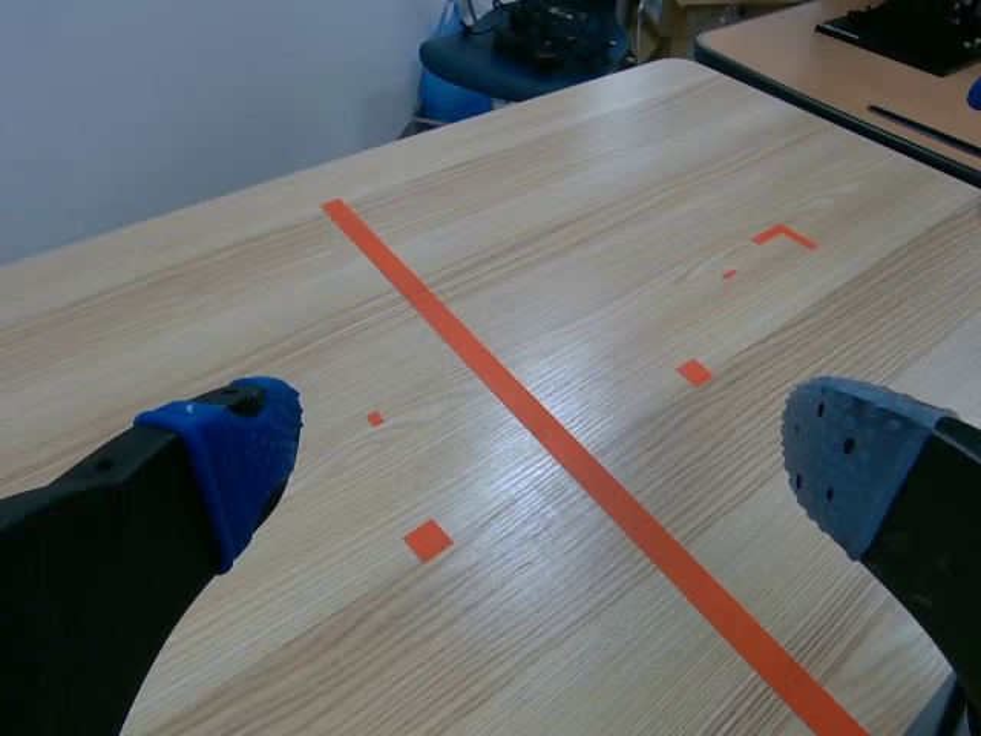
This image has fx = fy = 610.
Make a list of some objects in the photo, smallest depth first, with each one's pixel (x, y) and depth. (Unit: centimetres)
1. black metal base plate: [903, 48]; 79.9 cm
2. black cable bundle: [543, 36]; 148.1 cm
3. dark blue chair: [468, 60]; 151.2 cm
4. blue plastic bag: [440, 100]; 195.4 cm

